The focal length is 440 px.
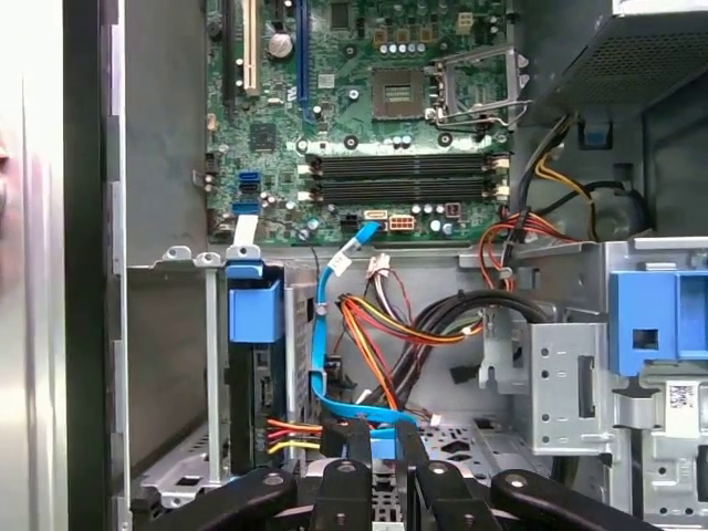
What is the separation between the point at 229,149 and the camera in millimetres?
361

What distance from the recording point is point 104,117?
208 mm

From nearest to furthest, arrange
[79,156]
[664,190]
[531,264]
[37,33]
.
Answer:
1. [79,156]
2. [531,264]
3. [664,190]
4. [37,33]

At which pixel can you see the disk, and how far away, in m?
(256, 316), 0.216 m

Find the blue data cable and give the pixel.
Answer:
[323,333]

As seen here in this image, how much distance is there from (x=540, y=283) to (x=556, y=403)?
103 millimetres

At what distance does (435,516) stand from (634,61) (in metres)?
0.272

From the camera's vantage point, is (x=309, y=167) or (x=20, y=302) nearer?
(x=309, y=167)

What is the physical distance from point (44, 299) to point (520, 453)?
420 mm

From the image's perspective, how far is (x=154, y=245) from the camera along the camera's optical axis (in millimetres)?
289

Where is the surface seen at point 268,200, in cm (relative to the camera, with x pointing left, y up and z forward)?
(6.9, 5.7, 35.3)

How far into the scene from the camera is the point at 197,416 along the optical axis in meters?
0.336

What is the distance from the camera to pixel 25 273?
394 millimetres

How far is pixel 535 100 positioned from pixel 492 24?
0.083m

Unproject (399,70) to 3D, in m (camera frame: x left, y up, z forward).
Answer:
(-0.037, 0.162, 0.351)

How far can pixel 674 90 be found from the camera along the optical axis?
28.7 cm

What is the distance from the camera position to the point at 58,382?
1.286ft

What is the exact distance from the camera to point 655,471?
19.8 centimetres

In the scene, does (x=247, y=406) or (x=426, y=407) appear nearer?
(x=247, y=406)
